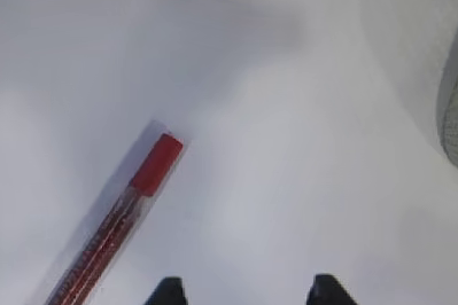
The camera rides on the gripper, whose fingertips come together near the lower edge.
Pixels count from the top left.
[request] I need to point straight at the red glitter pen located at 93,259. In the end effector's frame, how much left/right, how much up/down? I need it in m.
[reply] You'd move 0.073 m left and 0.081 m down.
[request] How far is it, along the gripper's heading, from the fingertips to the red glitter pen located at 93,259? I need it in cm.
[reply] The red glitter pen located at 93,259: 13.9 cm.
